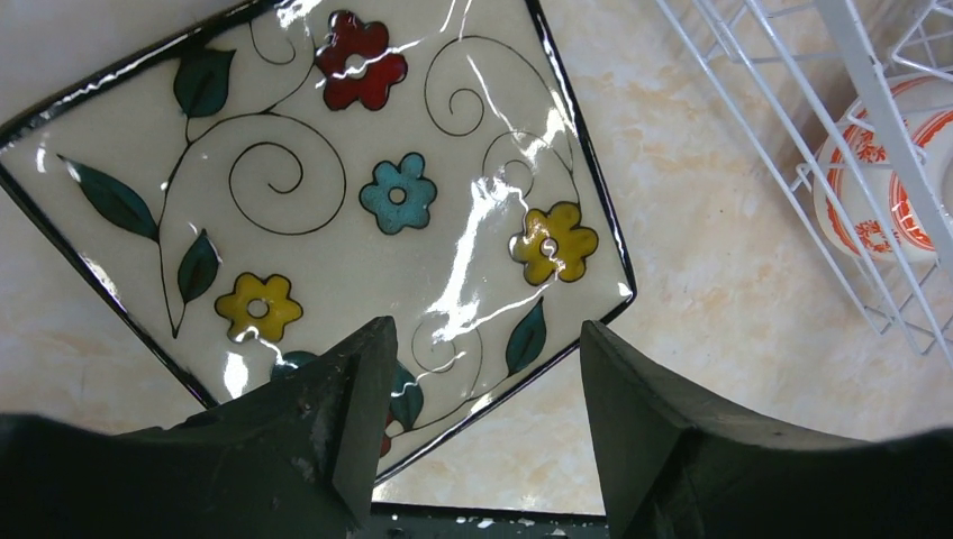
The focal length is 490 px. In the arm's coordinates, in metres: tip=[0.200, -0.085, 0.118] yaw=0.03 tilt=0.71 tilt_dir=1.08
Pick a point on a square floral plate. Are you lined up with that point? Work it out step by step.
Square floral plate: at (319, 171)
Spot straight below the gripper: (406, 260)
Offset right in the image ≈ -0.037 m
Offset up in the image ≈ 0.044 m
Image right, in the arm's axes = (cos(yaw), sin(yaw)) = (cos(0.03), sin(0.03)) = (1.000, 0.030)
Image up, in the arm's axes = (-sin(yaw), cos(yaw)) = (-0.030, 1.000)
Move = offset right × image right + offset up × image up = -0.037 × (1.000, 0.030) + 0.044 × (-0.030, 1.000) = (-0.038, 0.043) m
Goal = tip + move = (0.200, -0.085) + (-0.038, 0.043) = (0.162, -0.042) m
Distance to move = √((-0.038)² + 0.043²) = 0.057 m
Lined up (within 0.02 m)? 0.057 ≥ 0.02, so no
